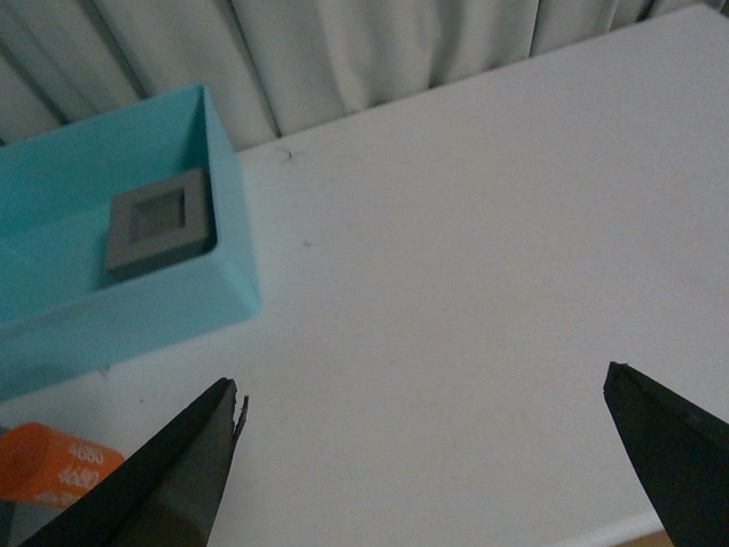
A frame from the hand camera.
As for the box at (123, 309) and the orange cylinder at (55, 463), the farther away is the box.
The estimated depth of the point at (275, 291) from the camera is 0.43 m.
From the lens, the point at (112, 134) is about 0.47 m away.
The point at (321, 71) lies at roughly 0.49 m from the camera.
